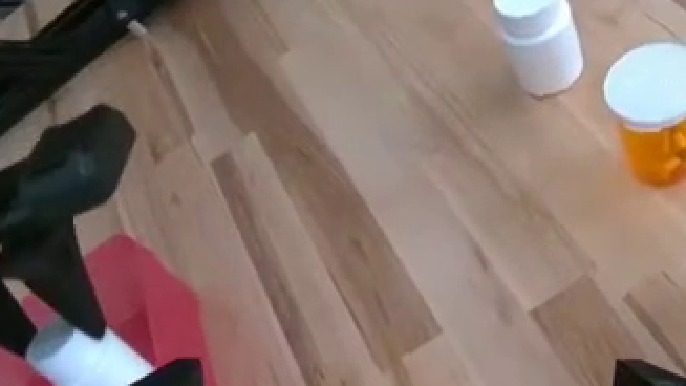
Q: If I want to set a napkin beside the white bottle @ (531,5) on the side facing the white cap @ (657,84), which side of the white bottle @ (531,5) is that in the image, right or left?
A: right
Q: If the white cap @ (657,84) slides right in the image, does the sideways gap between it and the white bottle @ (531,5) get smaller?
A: no
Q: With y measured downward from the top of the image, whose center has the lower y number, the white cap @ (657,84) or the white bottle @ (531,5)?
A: the white bottle
